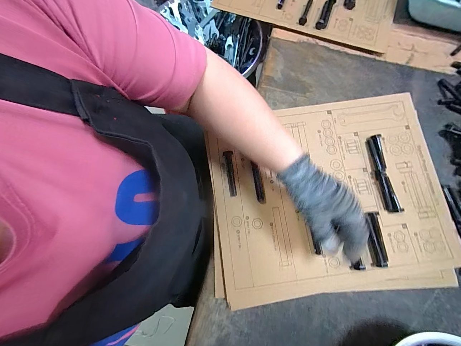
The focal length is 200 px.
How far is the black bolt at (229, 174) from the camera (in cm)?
34.1
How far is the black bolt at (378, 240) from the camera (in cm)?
31.6
